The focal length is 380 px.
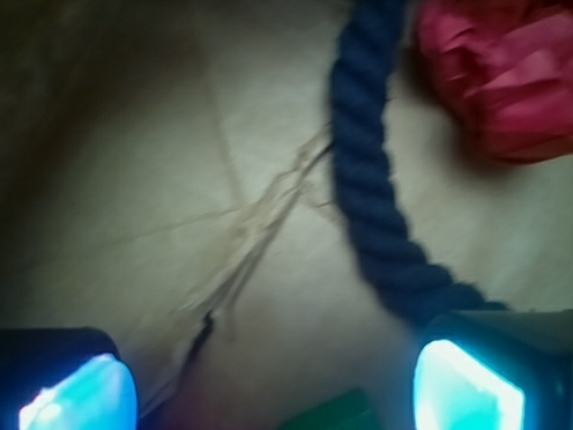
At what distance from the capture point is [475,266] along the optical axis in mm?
122

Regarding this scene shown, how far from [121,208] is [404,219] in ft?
0.287

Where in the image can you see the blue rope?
(363, 167)

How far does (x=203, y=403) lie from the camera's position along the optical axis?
11.7 centimetres

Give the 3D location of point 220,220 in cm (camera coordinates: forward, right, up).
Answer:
(12.0, -2.1, -0.2)

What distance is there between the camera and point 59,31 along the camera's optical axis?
11.8 cm

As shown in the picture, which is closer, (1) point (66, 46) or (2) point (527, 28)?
(2) point (527, 28)

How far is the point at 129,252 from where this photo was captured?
11.9cm

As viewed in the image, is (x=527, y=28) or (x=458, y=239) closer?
(x=527, y=28)

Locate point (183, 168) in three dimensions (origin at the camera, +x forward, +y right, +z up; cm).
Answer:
(12.2, -3.3, 1.5)

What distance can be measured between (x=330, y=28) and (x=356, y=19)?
2.0 cm

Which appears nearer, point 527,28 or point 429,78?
point 527,28

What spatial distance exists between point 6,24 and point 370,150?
0.387ft

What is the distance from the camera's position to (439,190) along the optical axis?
12.4cm

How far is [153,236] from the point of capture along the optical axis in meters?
0.120

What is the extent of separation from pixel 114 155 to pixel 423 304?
0.345ft

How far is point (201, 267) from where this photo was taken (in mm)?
118

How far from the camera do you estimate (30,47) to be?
0.374 ft
